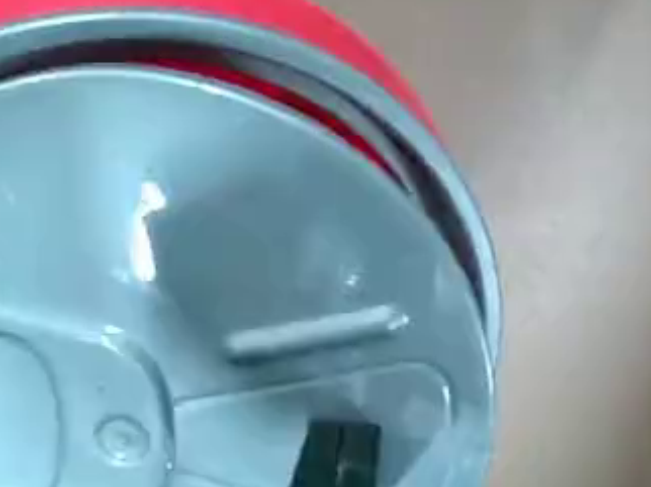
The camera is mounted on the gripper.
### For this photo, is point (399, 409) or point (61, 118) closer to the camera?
Point (61, 118) is the nearer one.

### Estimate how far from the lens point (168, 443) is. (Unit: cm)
It's about 16.1 centimeters away.

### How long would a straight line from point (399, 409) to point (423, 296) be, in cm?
Around 2.5 centimeters.

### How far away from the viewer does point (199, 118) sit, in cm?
That's 13.8 centimeters.

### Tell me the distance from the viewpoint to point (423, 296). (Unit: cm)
About 15.3 centimeters from the camera.

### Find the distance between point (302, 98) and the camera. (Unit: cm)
It's 14.5 centimeters away.

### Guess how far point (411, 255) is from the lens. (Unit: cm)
Approximately 15.0 centimeters.

